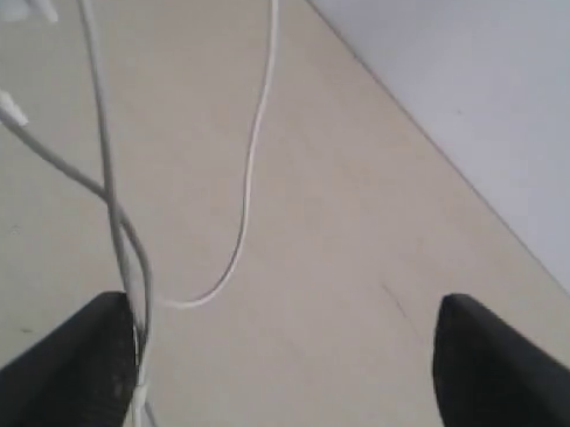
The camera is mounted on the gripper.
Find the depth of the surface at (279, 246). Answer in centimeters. 41.2 centimeters
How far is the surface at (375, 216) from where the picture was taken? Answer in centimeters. 45.3 centimeters
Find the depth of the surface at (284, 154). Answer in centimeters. 43.8 centimeters
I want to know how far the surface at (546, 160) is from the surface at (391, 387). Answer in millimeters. 205 millimeters
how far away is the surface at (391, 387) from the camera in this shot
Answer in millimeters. 411 millimeters
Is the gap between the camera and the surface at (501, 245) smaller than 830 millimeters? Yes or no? yes
